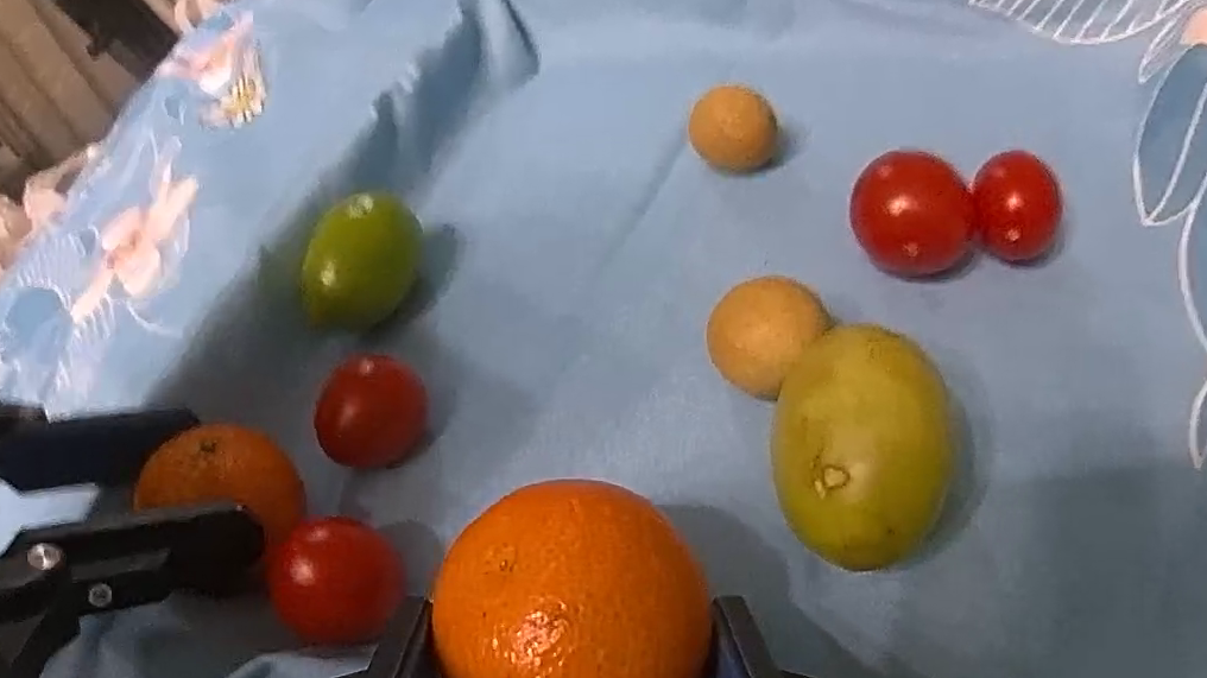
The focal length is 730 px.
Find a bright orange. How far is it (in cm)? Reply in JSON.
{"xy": [573, 595], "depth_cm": 9.8}
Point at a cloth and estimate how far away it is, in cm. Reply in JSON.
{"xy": [1160, 595], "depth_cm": 10.0}
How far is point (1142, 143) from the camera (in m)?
0.157
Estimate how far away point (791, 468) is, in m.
0.121
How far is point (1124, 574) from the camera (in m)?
0.107
